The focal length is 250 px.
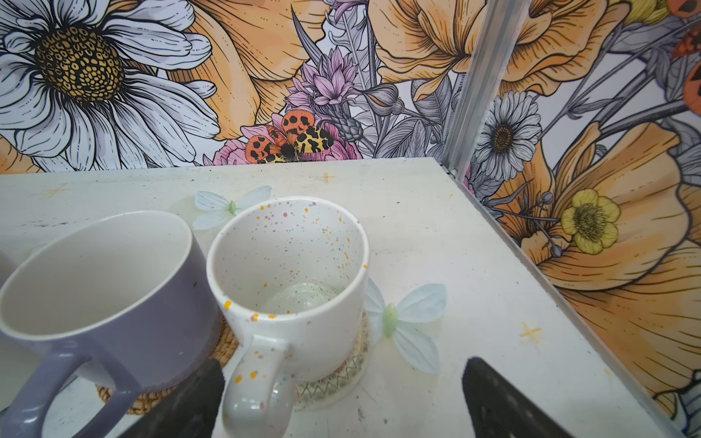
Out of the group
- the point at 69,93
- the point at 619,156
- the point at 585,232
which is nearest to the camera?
the point at 619,156

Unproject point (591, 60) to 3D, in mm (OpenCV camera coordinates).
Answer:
(262, -167, 260)

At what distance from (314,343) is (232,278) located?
68mm

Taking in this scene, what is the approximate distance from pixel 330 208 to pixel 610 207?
0.296m

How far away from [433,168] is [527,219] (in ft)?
0.497

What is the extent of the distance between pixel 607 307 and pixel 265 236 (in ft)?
1.168

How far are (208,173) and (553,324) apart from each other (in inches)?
18.16

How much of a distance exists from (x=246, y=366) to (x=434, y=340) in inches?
6.27

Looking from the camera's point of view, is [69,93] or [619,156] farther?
[69,93]

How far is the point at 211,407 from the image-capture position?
0.085 m

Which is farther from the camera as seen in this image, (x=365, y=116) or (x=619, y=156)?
(x=365, y=116)

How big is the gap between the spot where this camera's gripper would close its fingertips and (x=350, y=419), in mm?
97

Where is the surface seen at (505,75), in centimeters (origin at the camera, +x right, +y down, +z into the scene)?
(24.1, -21.3, 36.5)

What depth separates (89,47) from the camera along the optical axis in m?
0.313

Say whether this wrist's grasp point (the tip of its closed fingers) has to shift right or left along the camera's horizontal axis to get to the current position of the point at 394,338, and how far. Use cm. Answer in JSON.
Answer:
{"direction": "right", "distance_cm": 4.1}

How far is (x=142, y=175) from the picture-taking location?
1.231 ft

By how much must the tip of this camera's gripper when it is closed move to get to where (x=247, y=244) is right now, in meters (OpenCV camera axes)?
(-0.066, -0.041, 0.071)

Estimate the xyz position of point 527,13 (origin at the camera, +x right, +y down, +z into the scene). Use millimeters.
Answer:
(243, -265, 324)

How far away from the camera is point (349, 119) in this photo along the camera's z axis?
418 mm

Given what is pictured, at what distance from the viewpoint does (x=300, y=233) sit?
0.609ft

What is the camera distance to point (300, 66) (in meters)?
0.360

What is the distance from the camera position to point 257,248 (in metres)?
0.175

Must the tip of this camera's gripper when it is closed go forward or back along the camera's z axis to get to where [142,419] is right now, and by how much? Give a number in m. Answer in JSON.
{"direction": "back", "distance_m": 0.029}

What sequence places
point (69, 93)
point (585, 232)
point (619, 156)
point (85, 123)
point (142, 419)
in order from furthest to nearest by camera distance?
point (85, 123)
point (69, 93)
point (585, 232)
point (619, 156)
point (142, 419)

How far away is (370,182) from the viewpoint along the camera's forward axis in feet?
1.238

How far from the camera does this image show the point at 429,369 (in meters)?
0.188
